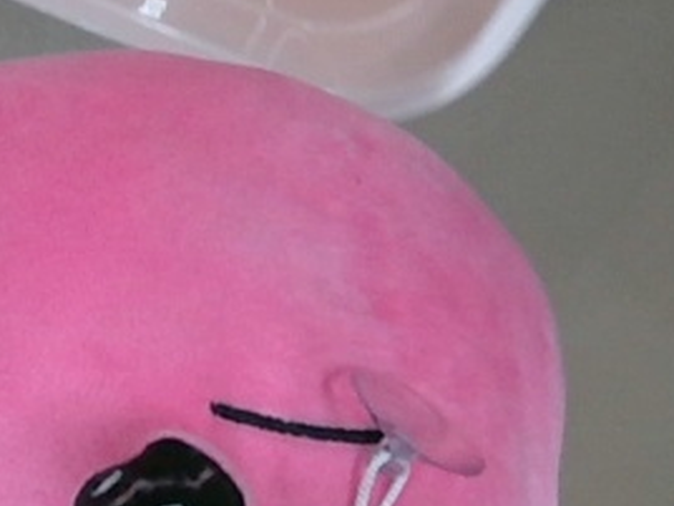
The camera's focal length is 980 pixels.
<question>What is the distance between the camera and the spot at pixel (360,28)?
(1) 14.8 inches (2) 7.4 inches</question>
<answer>1</answer>
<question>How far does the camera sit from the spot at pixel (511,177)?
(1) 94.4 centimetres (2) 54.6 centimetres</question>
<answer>2</answer>
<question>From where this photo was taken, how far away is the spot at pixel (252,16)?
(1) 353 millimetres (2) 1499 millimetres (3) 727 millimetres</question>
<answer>1</answer>
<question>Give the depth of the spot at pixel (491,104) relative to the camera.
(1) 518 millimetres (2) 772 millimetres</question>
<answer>1</answer>
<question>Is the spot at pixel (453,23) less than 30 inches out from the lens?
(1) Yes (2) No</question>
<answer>1</answer>
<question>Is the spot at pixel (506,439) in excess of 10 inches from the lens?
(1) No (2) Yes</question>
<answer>1</answer>
